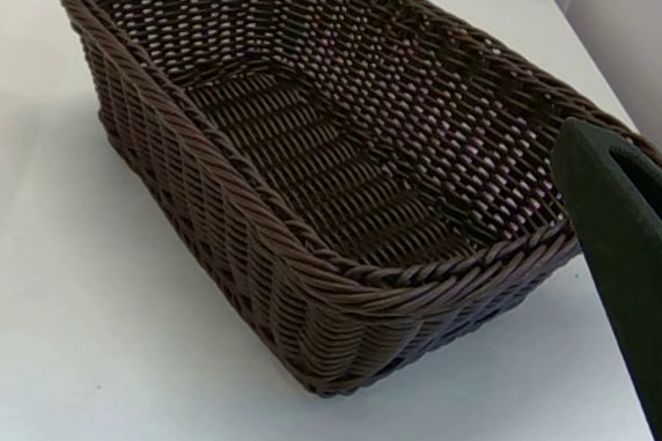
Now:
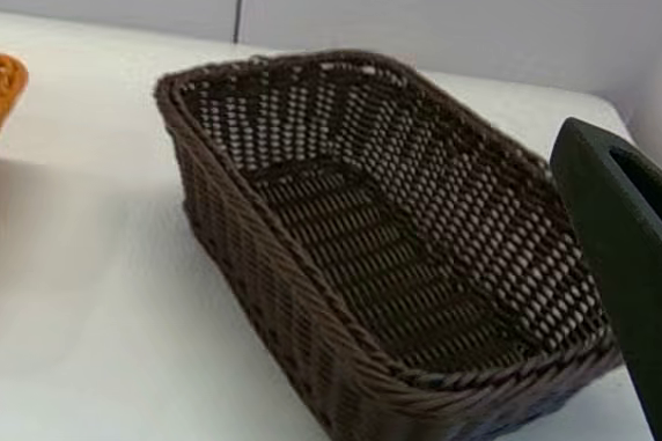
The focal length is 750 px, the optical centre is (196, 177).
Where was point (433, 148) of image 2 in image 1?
[371, 37]
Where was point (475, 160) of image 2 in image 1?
[417, 45]
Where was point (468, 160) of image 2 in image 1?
[409, 46]
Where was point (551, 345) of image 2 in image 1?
[507, 236]
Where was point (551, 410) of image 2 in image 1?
[510, 305]
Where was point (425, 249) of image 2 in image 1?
[367, 146]
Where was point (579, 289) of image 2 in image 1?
[535, 175]
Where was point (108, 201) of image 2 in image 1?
[14, 117]
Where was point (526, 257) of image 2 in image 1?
[476, 145]
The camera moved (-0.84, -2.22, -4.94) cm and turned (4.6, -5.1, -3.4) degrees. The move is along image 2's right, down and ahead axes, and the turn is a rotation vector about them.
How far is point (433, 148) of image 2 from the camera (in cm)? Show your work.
Match in image 1: (371, 37)
Lens distortion: small
With the camera's turn undone = (371, 37) rotated by (-4.6, 5.1, 3.4) degrees = (447, 108)
Parallax in y = 108 − 148 = -40 px
Pixels from centre = 108 − 177 = -69 px
Depth = (focal length × move down − pixels from centre × move ahead) / parallax = (750 × (-2.22) − (-69) × (-4.94)) / (-40) = (-1665 − 340.86) / (-40) = -2005.86 / (-40) = 50.1 cm
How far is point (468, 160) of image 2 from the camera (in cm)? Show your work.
Match in image 1: (409, 46)
Lens distortion: small
With the camera's turn undone = (409, 46) rotated by (-4.6, 5.1, 3.4) degrees = (486, 119)
Parallax in y = 119 − 160 = -41 px
Pixels from centre = 119 − 177 = -58 px
Depth = (focal length × move down − pixels from centre × move ahead) / parallax = (750 × (-2.22) − (-58) × (-4.94)) / (-41) = (-1665 − 286.52) / (-41) = -1951.52 / (-41) = 47.6 cm
